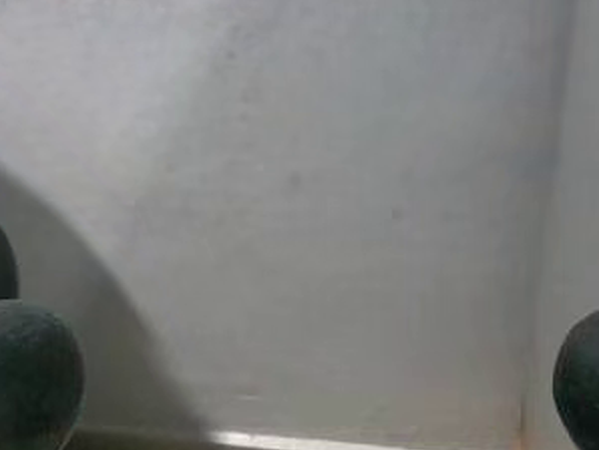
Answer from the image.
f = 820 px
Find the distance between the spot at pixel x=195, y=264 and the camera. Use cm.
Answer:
82.4 cm
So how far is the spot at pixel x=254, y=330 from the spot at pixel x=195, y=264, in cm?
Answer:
9.7 cm
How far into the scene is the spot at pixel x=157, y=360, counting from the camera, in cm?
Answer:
90.6 cm
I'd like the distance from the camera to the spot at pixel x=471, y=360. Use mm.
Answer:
833 mm
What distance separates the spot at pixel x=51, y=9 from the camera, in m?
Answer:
0.699 m
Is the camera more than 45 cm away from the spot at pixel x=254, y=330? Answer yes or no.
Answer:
yes
